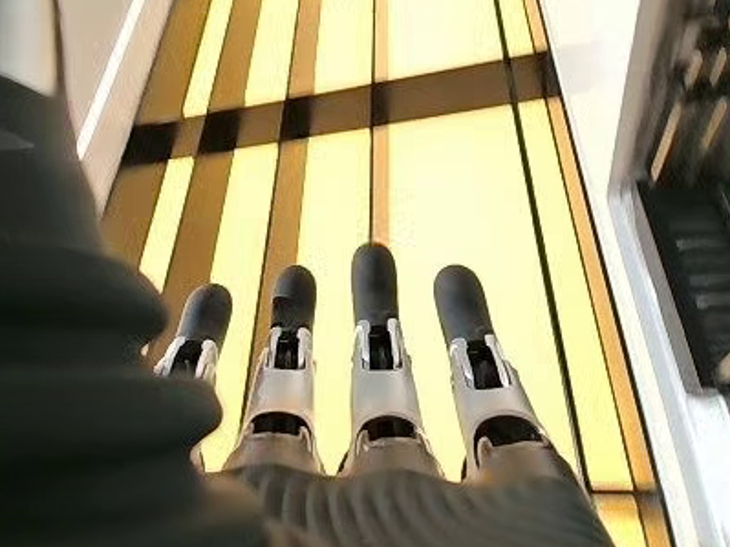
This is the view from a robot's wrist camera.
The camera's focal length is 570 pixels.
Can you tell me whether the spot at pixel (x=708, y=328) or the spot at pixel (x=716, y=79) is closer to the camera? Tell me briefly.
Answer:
The spot at pixel (x=716, y=79), it seems.
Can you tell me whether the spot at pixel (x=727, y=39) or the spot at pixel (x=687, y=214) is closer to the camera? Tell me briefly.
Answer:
The spot at pixel (x=727, y=39), it seems.
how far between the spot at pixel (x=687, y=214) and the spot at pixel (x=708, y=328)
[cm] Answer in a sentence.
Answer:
It's about 10.6 centimetres.
